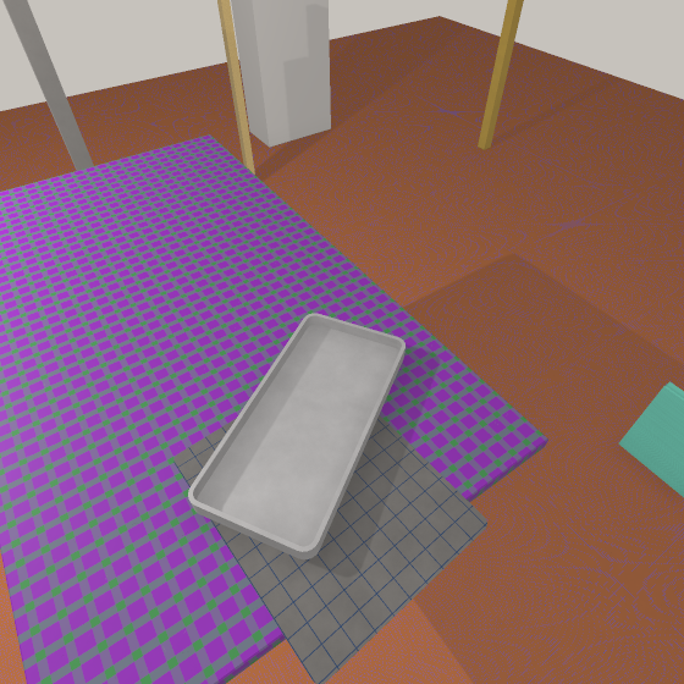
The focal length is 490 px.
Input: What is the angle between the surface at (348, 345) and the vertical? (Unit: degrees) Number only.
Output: 90
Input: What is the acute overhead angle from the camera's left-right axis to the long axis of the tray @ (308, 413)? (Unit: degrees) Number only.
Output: 67
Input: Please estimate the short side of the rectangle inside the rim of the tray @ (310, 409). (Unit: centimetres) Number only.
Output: 18.6
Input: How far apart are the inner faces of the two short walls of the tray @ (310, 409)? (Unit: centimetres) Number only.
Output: 39.6
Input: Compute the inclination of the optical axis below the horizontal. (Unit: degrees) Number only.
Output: 47
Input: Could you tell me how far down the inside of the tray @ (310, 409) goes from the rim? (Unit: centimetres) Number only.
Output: 2.3
